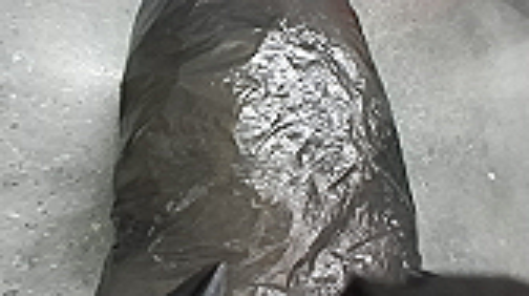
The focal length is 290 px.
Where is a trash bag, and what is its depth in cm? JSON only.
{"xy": [262, 193], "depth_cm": 17.5}
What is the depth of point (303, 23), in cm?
21.5
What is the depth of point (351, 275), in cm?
18.4
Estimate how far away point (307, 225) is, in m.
0.180
